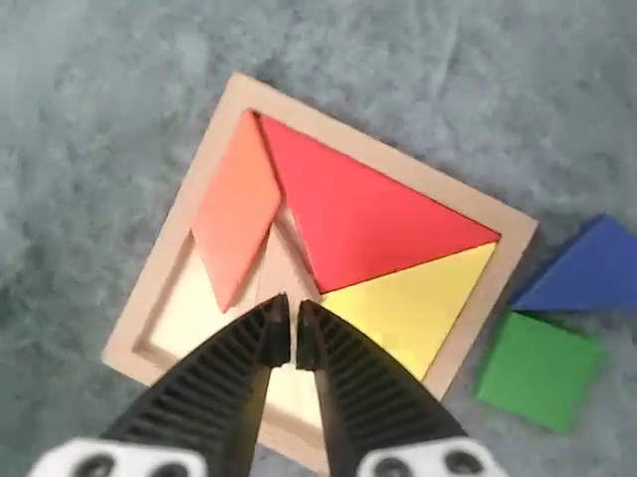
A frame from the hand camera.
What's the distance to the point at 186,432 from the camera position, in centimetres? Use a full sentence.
The camera is separated from the point at 186,432 by 8cm.
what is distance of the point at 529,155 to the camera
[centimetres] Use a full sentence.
From where the picture was taken, the point at 529,155 is about 17cm away.
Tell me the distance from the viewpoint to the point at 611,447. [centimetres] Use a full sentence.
Looking through the camera, the point at 611,447 is about 17cm away.
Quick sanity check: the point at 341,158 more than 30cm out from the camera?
no
